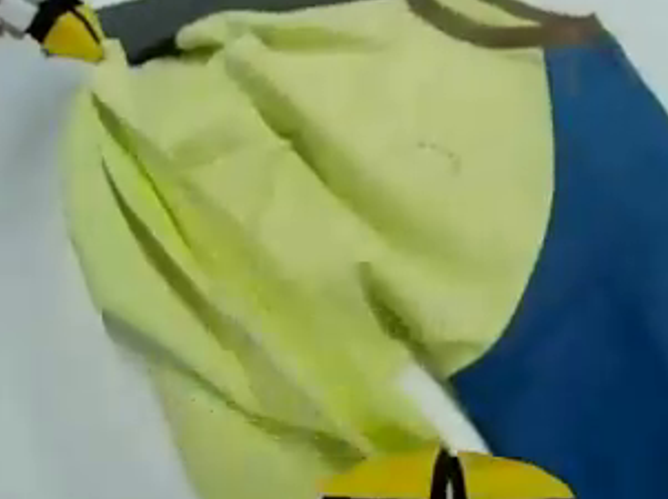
[INFO] camera range to point 189,435: 16.0 centimeters
[INFO] point 438,280 depth (from camera): 15.6 centimeters
[INFO] distance camera to point 413,5: 27.3 centimeters
[INFO] front-most of point 136,418, point 125,256: point 136,418
[INFO] measured depth of point 256,367: 16.4 centimeters
